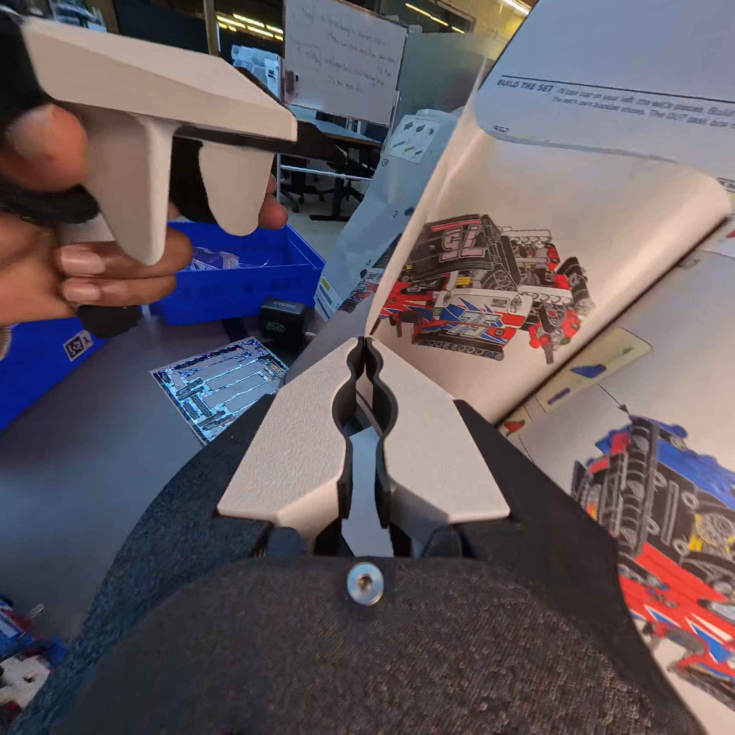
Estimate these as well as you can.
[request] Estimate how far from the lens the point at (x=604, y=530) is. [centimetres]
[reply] 13.1 cm.
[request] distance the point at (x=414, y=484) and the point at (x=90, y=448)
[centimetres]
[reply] 42.0 cm.
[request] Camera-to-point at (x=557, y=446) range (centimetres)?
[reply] 15.3 cm.
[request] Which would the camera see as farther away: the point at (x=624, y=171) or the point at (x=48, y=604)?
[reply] The point at (x=48, y=604).
